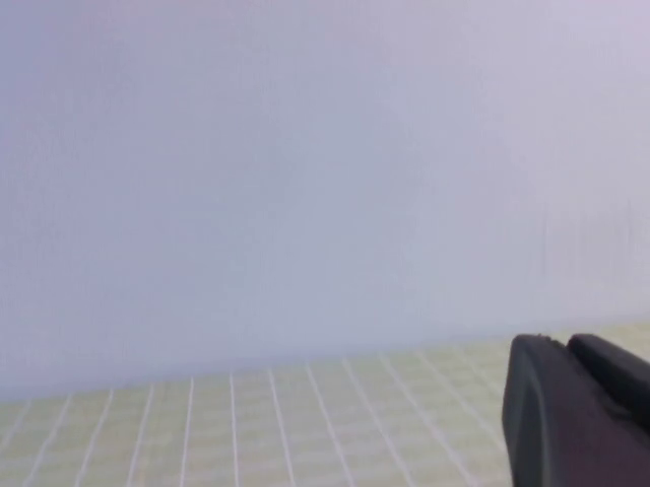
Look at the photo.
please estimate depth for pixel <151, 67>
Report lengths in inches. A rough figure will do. 27 in
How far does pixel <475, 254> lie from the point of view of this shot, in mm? 810 mm
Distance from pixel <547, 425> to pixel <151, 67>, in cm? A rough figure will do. 68 cm
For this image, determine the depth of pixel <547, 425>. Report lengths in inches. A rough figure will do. 3 in
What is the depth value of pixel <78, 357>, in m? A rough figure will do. 0.76 m
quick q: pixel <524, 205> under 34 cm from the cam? nope
